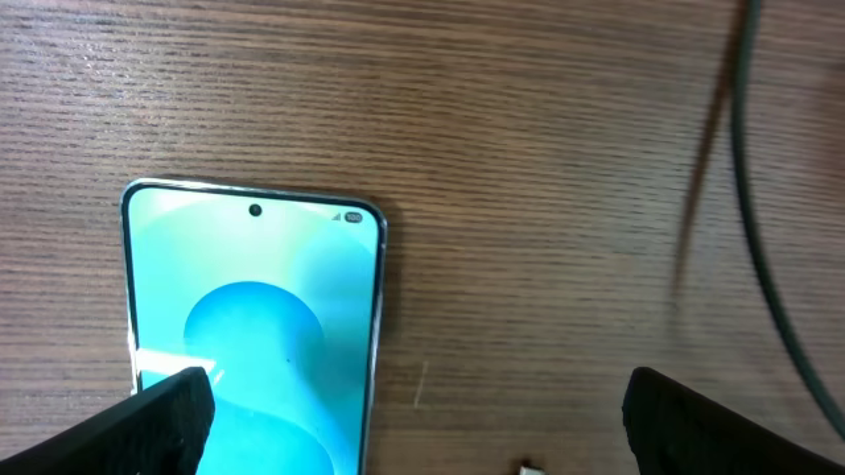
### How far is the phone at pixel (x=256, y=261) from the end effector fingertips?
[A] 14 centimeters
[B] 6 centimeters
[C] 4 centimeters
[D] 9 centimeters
[B] 6 centimeters

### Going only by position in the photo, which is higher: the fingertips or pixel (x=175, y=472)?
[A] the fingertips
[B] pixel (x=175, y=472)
[A] the fingertips

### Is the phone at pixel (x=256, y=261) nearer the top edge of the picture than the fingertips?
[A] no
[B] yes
[B] yes

